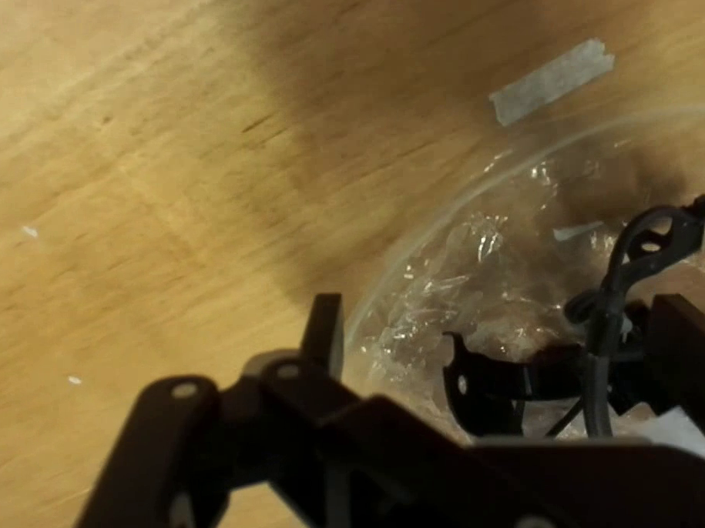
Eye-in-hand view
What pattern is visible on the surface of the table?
The table surface shows a wood grain pattern with darker streaks.

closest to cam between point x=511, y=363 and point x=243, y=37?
point x=243, y=37

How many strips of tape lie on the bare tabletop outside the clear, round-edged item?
One strip.

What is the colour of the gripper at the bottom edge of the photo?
The gripper is black.

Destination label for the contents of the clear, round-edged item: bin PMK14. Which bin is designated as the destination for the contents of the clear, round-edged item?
Bin PMK14.

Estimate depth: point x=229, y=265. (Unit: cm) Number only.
23.0

